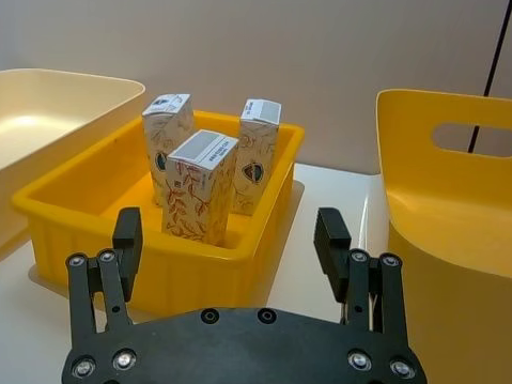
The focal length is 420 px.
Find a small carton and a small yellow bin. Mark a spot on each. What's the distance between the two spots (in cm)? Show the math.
Small carton: pixel (260, 120), depth ≈ 36.8 cm
Small yellow bin: pixel (234, 273), depth ≈ 25.1 cm
Offset across the image ≈ 10.1 cm
Depth offset = 36.8 − 25.1 = 11.7 cm
Straight-line distance = √(offset across the image² + depth offset²) = √(10.1² + 11.7²) = 15.5 cm
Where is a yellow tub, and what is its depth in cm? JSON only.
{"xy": [466, 212], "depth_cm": 42.5}
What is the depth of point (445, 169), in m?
0.430
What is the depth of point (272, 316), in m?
0.119
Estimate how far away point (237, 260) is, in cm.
24.2
